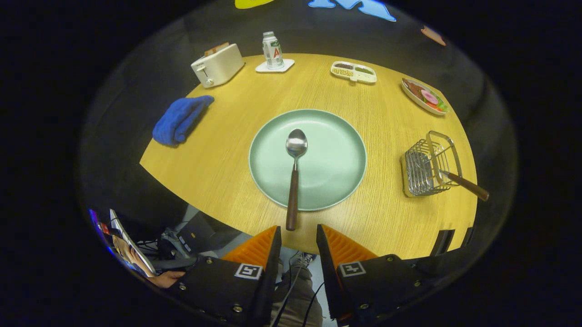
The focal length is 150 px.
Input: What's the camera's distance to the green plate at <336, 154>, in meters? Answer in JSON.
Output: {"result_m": 0.264}
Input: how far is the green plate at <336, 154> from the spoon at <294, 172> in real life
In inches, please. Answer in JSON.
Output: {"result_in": 3.5}
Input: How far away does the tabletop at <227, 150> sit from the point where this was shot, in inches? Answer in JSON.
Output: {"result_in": 11.8}
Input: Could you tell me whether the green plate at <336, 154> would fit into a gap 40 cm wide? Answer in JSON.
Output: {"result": true}
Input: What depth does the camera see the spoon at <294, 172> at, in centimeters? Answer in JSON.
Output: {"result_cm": 23.6}
